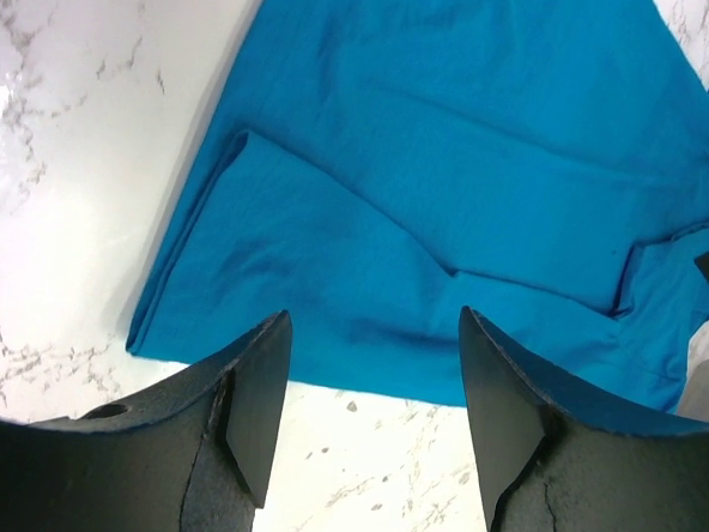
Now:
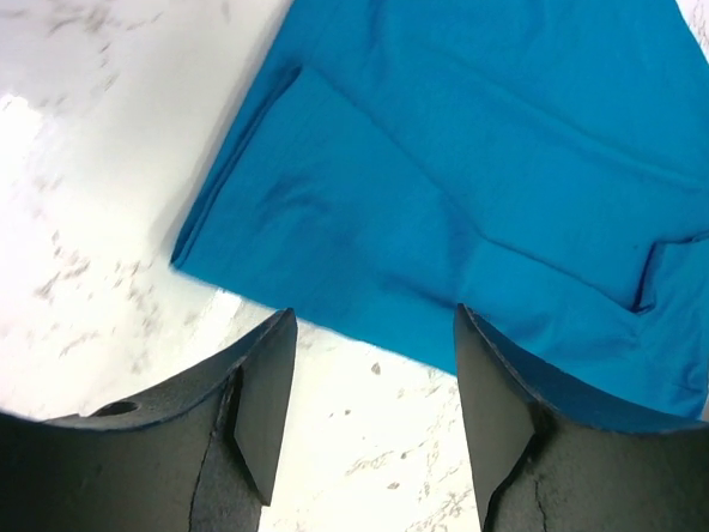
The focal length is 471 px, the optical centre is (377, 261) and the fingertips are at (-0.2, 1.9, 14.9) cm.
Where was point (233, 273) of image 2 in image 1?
[195, 348]
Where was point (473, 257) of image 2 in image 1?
[445, 290]
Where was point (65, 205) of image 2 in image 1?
[7, 302]
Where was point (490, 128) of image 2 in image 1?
[458, 161]
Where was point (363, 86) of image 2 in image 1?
[318, 139]
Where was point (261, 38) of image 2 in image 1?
[202, 107]
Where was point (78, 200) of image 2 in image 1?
[20, 297]
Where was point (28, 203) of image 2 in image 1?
out of view
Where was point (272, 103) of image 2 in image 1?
[218, 176]
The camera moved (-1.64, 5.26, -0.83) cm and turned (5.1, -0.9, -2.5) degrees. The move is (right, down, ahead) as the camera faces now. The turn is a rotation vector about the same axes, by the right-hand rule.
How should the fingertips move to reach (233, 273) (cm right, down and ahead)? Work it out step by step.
Same point in image 1: (195, 348)
Lens distortion: small
With the camera's turn undone = (195, 348) rotated by (-5.1, 0.9, 2.5) degrees = (195, 383)
Shift in y = 383 - 273 = 110 px
Pixels from centre = 383 - 261 = 122 px
Depth = (focal length * move down - pixels from centre * move ahead) / shift = (471 * 5.26 - 122 * (-0.83)) / 110 = (2477.46 - (-101.26)) / 110 = 2578.72 / 110 = 23.4 cm
Right of the camera = (x - centre x) * depth / focal length = (233 - 377) * 23.4 / 471 = -7.2 cm
Down from the camera = (y - centre y) * depth / focal length = (273 - 261) * 23.4 / 471 = 0.6 cm
From the fingertips = (right, down, depth) - fingertips = (-7.2, 0.6, 23.4) - (-0.2, 1.9, 14.9) = (-7.0, -1.3, 8.5) cm
Would closing now pinch that exact spot? no
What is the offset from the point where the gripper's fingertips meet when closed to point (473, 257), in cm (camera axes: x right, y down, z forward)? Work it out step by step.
Same point in image 1: (445, 290)
Lens distortion: small
With the camera's turn undone = (445, 290) rotated by (-5.1, 0.9, 2.5) degrees = (451, 336)
Shift in y = 336 - 257 = 79 px
Pixels from centre = 336 - 261 = 75 px
Depth = (focal length * move down - pixels from centre * move ahead) / shift = (471 * 5.26 - 75 * (-0.83)) / 79 = (2477.46 - (-62.25)) / 79 = 2539.71 / 79 = 32.1 cm
Right of the camera = (x - centre x) * depth / focal length = (473 - 377) * 32.1 / 471 = 6.5 cm
Down from the camera = (y - centre y) * depth / focal length = (257 - 261) * 32.1 / 471 = -0.3 cm
From the fingertips = (right, down, depth) - fingertips = (6.5, -0.3, 32.1) - (-0.2, 1.9, 14.9) = (6.7, -2.2, 17.2) cm
Would closing now pinch that exact spot? no
